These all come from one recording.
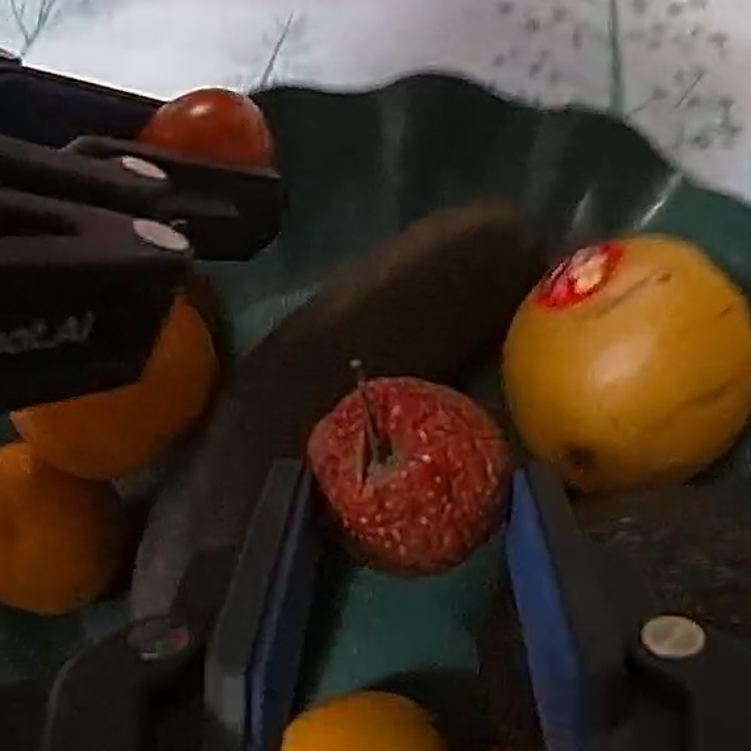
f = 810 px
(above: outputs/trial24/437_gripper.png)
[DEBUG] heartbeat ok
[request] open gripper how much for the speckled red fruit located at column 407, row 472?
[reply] 27 mm
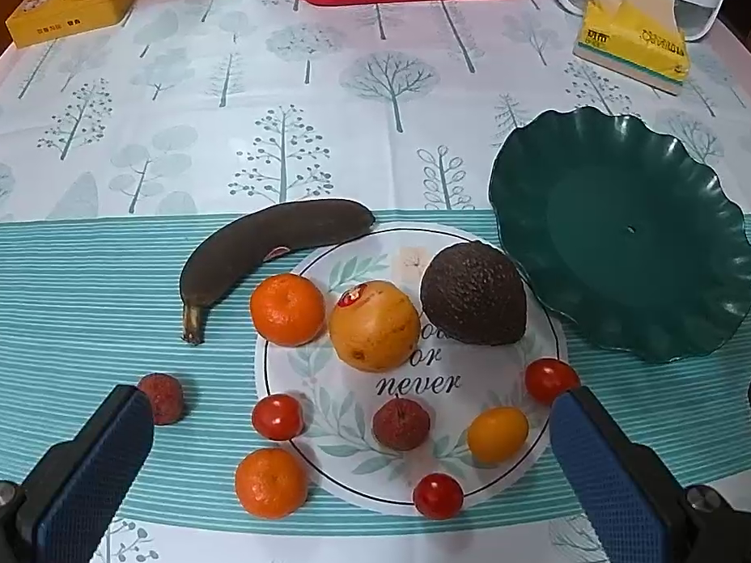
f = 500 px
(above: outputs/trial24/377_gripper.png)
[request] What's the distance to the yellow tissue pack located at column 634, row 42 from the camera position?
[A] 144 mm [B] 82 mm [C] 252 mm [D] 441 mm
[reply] D
